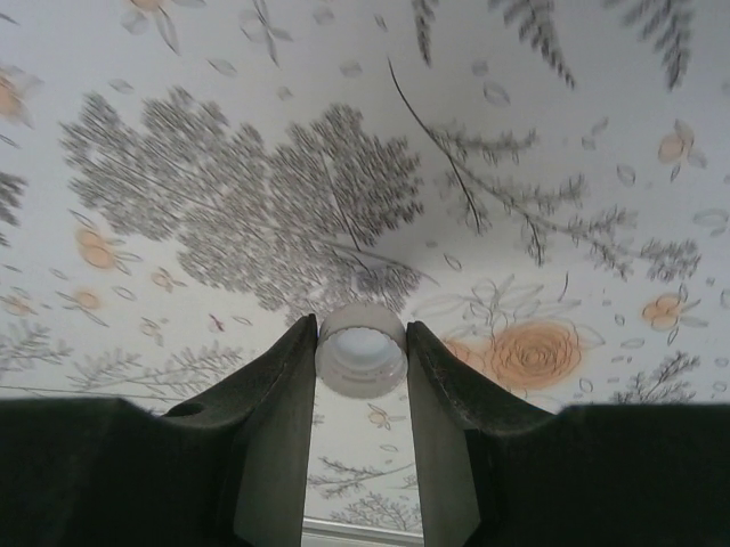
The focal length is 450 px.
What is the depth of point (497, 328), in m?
0.181
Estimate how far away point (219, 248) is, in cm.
16.7
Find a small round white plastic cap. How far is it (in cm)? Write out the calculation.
Location: (361, 359)
Edge pixels: (361, 303), (361, 398)
Size in the image = 398 - 303 = 95 px
True size ≈ 3.1 cm
Distance = focal length · true size / size in the image = 450 · 3.1 / 95 = 14.7 cm
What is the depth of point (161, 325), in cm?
18.8
